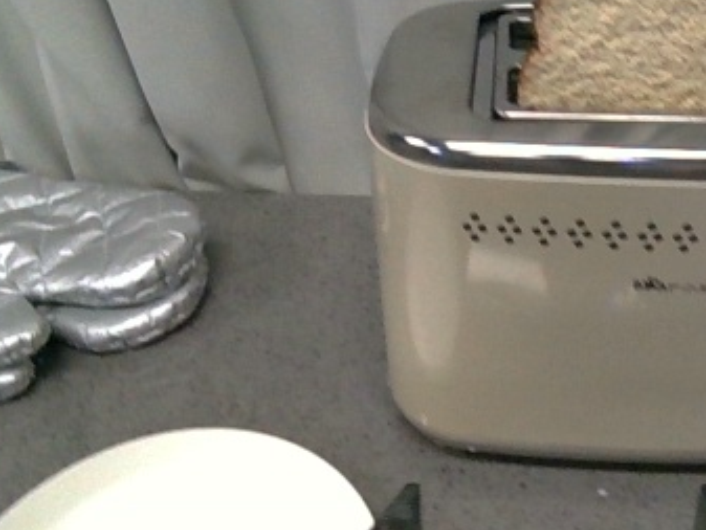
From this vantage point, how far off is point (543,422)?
approximately 0.376 meters

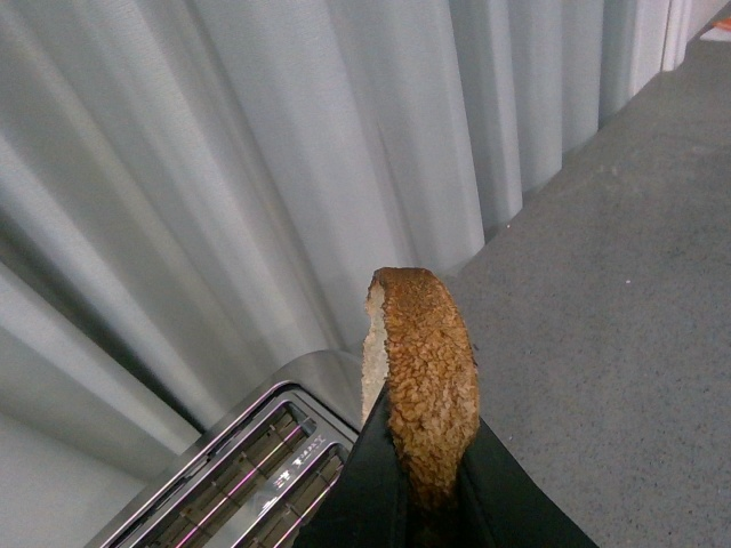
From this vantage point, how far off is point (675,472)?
approximately 0.375 meters

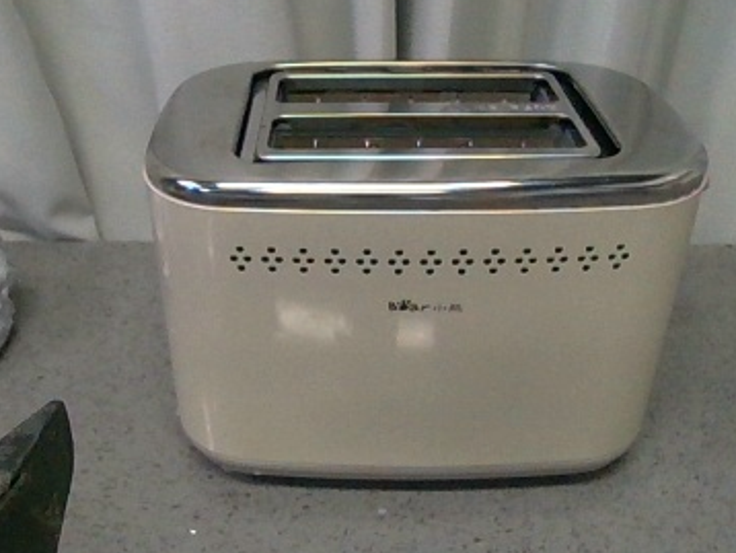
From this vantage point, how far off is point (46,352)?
approximately 0.518 meters

